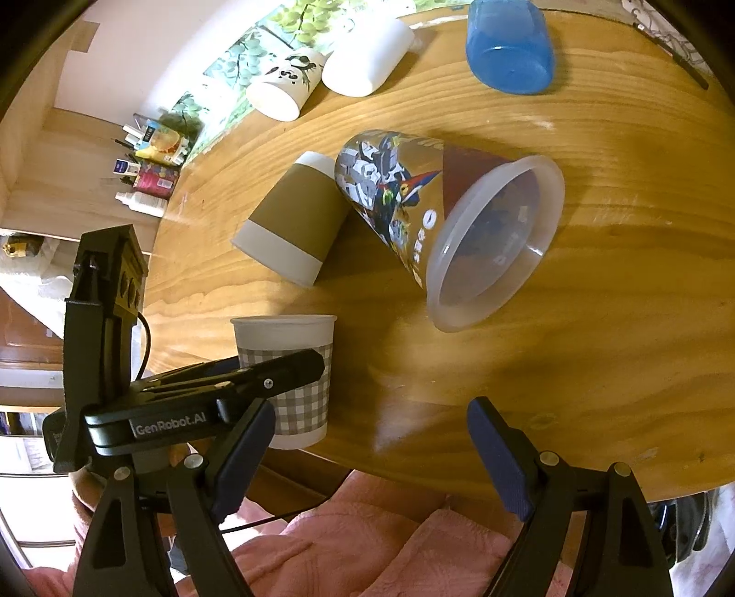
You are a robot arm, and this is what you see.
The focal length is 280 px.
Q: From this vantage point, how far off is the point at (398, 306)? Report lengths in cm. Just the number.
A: 18.4
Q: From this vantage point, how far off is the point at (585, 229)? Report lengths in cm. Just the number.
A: 12.6
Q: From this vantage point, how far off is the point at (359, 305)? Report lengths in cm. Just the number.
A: 19.8
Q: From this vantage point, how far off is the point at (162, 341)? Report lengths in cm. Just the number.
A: 39.8
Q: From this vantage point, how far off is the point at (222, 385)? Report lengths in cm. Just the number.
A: 10.4
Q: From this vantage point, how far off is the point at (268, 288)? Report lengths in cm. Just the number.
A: 24.9
